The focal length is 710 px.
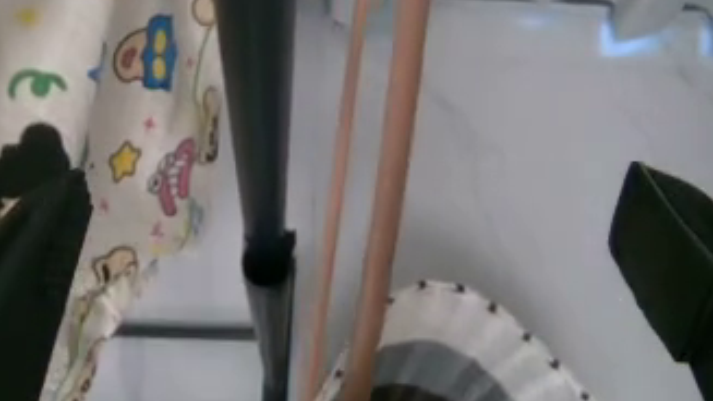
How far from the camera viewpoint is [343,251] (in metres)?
1.12

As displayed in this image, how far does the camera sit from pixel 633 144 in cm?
123.9

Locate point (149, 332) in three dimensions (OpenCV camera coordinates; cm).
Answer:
(-31.1, 19.6, 103.7)

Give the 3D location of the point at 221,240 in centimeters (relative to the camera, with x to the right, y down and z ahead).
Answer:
(-21.4, 6.2, 109.7)

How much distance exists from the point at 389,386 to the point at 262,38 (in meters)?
0.79

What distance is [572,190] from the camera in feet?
3.93

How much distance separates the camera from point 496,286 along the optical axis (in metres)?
1.13

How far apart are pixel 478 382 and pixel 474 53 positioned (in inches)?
25.15

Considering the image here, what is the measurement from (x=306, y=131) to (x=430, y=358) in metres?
0.49

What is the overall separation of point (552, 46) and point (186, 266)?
28.94 inches

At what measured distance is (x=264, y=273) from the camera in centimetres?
35.8

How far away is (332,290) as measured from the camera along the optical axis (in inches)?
42.31

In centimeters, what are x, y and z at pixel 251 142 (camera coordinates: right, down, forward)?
(-3.8, -2.1, 25.2)

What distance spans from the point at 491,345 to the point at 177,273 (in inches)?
21.25

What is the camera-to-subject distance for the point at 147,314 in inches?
41.30

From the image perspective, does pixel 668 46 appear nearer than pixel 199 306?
No

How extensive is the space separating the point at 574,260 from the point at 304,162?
459mm

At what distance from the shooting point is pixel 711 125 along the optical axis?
1270 millimetres

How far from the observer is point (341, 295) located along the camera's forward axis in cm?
109.8
